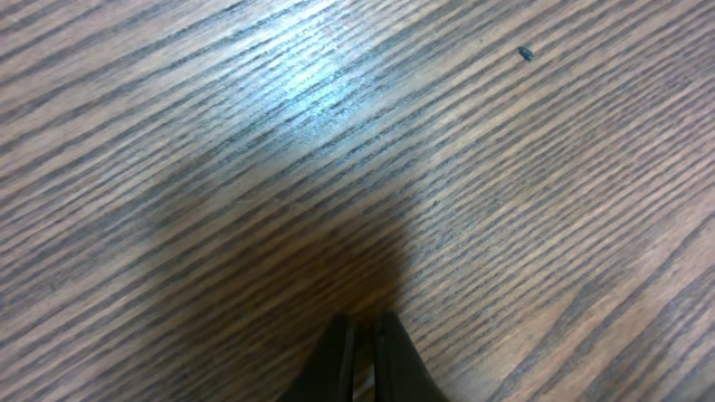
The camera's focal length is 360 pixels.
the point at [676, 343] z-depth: 0.113 m.
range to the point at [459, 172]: 0.099 m.
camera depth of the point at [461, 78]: 0.098 m.
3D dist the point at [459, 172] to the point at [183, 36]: 0.078 m.
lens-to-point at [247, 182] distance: 0.091 m.
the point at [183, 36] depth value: 0.088 m.
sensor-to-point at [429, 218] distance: 0.099 m.
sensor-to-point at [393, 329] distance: 0.081 m.
